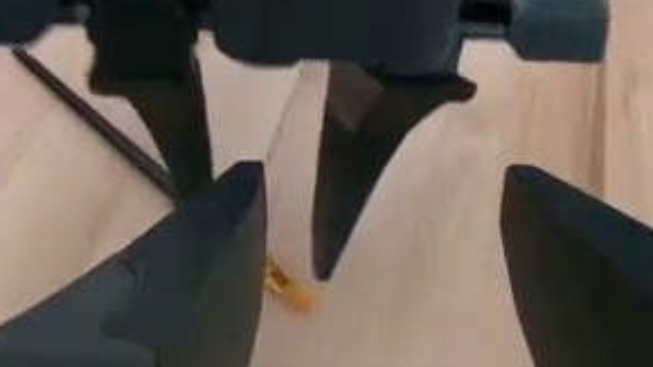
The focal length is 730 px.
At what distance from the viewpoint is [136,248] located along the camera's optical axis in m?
0.077

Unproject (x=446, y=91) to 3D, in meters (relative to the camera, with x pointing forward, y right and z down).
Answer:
(0.198, 0.033, -0.025)

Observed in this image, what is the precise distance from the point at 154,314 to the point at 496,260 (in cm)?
23.5

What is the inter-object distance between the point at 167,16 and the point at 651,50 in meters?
0.269

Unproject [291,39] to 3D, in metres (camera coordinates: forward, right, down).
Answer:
(0.136, -0.007, -0.027)

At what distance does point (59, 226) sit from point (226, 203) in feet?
0.677

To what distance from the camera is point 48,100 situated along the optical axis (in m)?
0.307

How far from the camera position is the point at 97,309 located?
0.065m

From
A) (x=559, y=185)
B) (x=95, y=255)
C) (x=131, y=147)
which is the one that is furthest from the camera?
(x=131, y=147)

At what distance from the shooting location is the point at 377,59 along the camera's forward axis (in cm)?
14.2

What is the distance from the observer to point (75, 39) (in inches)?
12.86

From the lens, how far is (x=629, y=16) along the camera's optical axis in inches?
14.47

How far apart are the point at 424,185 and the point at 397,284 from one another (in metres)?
0.047

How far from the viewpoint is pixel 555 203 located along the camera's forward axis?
0.299 feet

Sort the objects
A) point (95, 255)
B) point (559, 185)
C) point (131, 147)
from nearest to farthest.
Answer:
point (559, 185) → point (95, 255) → point (131, 147)

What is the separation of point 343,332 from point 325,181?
6.3 centimetres

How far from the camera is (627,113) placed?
33.0 cm

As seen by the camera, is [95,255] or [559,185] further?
[95,255]

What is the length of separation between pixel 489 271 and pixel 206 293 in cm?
22.3

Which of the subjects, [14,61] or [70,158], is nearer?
[70,158]

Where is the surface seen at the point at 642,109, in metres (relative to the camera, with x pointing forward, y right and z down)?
(0.333, 0.145, -0.035)

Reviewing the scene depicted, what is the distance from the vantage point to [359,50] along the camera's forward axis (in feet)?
0.460
